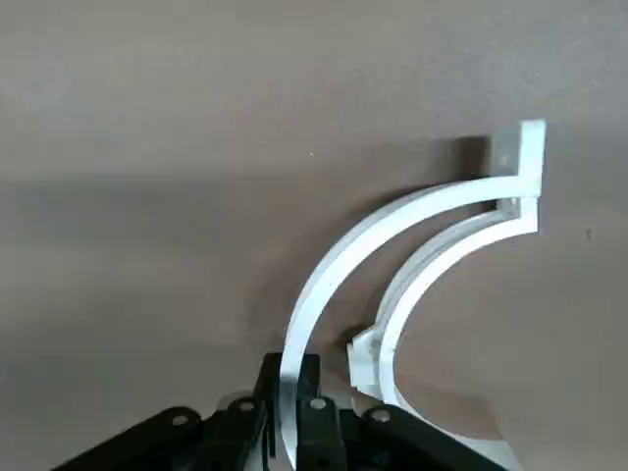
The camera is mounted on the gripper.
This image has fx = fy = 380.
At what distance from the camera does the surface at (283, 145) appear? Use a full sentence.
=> From the lens, the surface at (283, 145) is about 15.4 centimeters away.
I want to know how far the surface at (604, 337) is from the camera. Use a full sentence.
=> The distance from the camera to the surface at (604, 337) comes out to 17.1 centimeters.
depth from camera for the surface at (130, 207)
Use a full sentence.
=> The camera is separated from the surface at (130, 207) by 16.0 centimeters.
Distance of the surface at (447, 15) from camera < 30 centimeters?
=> yep
